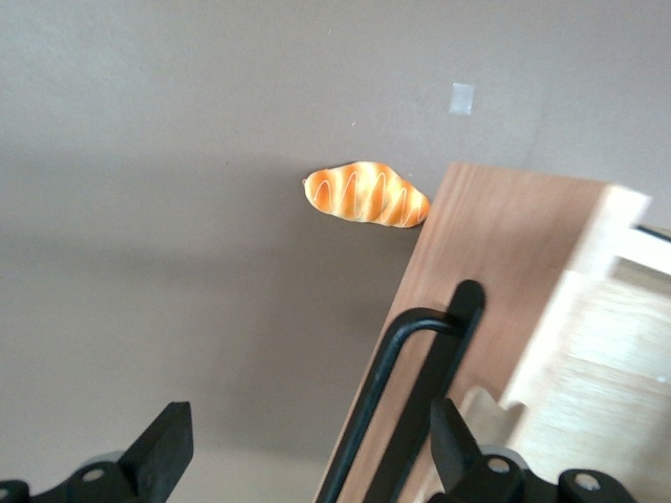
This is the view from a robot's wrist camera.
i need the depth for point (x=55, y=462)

About 476 millimeters

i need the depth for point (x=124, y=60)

About 375 millimeters

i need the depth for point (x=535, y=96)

About 437 millimeters

